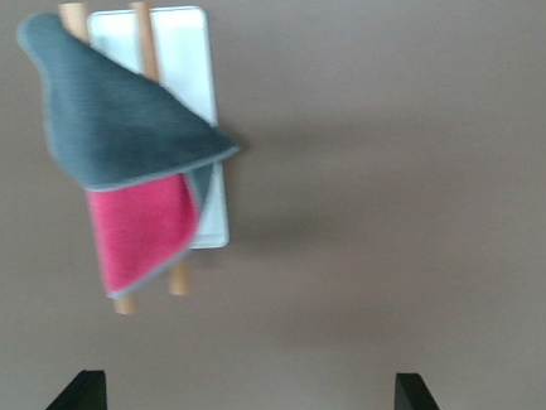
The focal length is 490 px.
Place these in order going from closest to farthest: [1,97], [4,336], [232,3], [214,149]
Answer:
1. [214,149]
2. [232,3]
3. [1,97]
4. [4,336]

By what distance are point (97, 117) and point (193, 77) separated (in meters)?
0.137

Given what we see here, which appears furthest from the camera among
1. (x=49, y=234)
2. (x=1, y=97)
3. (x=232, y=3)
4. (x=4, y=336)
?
(x=4, y=336)

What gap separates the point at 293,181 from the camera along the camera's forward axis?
1.647ft

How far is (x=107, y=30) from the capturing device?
0.451 m

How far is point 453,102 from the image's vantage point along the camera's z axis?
472mm

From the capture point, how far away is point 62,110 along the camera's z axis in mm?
353

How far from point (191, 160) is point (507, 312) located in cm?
39.9

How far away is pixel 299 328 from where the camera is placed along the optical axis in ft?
1.841

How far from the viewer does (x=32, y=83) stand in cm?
47.5

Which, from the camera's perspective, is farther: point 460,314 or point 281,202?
point 460,314

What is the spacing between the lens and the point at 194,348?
0.573 meters

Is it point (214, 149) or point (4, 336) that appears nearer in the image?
point (214, 149)

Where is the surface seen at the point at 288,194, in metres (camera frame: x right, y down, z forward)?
(0.016, -0.011, 0.507)

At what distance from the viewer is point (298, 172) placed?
49.9cm

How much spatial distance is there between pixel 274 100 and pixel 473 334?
0.352m

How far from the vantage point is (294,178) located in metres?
0.501

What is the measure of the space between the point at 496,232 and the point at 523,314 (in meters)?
0.112

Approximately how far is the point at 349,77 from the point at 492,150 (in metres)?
0.164

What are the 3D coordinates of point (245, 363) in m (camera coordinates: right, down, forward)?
(-0.033, 0.187, 0.579)

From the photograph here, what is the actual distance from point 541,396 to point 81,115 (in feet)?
1.974

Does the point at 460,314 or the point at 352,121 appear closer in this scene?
the point at 352,121

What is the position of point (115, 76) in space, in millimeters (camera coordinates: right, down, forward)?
(-111, -91, 345)
